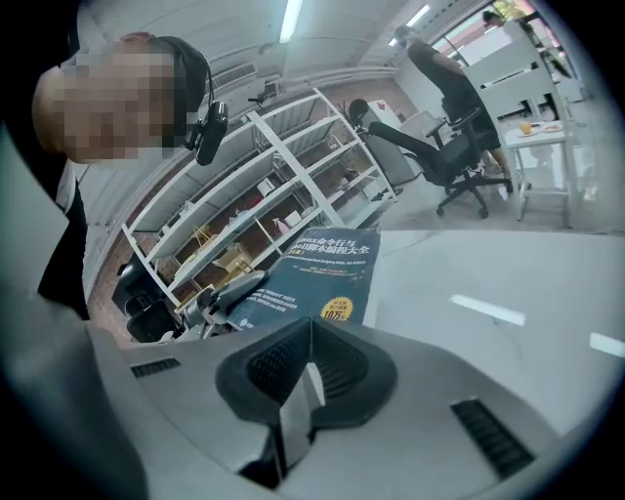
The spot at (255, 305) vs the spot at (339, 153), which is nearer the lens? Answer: The spot at (255, 305) is nearer the lens.
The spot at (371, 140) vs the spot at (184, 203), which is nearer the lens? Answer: The spot at (184, 203) is nearer the lens.
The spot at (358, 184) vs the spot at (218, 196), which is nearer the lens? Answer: The spot at (218, 196) is nearer the lens.
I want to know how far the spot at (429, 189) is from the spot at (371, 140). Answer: About 1.37 m, straight-line.
